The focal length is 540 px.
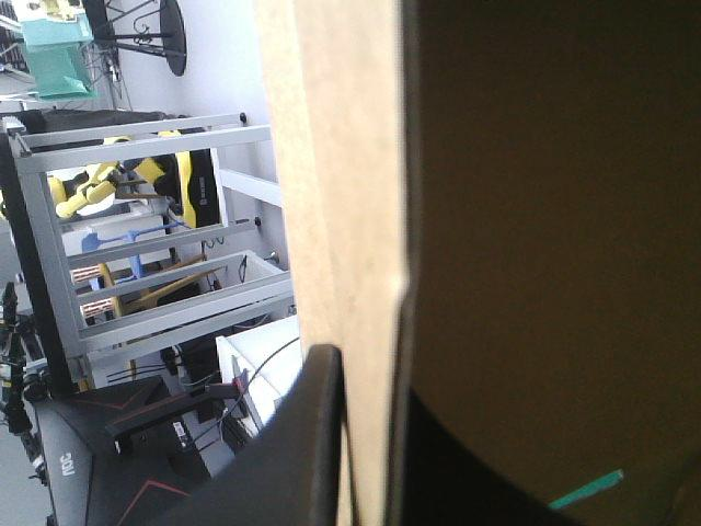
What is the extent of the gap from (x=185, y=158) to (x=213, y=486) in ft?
10.768

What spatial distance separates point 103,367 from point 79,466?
1.454 ft

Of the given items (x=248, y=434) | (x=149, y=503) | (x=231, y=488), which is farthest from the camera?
(x=248, y=434)

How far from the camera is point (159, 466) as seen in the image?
48.38 inches

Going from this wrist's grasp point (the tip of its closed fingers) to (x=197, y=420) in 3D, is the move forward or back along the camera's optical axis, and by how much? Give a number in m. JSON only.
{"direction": "forward", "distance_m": 1.457}

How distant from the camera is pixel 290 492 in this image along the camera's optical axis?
64 mm

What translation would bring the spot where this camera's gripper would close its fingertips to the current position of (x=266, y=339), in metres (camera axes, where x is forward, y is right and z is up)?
(1.546, -0.245, -0.286)

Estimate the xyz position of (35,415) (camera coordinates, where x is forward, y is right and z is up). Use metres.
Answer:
(1.423, -0.807, -0.468)

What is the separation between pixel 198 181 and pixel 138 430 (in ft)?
6.984

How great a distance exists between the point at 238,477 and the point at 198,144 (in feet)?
5.587

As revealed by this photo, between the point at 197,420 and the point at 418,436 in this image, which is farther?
the point at 197,420

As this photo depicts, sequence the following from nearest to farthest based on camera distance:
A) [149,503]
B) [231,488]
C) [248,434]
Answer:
[231,488]
[149,503]
[248,434]

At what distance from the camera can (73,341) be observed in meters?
1.564

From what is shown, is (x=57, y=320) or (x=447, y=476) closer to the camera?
(x=447, y=476)

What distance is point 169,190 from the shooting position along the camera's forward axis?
133.95 inches

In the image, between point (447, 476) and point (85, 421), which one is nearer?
point (447, 476)

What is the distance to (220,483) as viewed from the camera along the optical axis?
67mm

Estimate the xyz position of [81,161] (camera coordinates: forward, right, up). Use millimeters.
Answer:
(1528, -739, 208)

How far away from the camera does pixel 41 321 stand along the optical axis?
1515 millimetres

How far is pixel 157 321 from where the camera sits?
1689mm

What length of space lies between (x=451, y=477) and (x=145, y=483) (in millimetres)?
1302

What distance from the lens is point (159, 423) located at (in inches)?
52.46

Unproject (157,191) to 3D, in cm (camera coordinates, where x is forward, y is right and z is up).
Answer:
(342.5, -118.9, 28.2)

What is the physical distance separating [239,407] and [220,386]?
9.3 cm

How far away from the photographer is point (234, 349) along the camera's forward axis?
1626mm

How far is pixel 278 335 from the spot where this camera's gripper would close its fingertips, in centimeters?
159.7
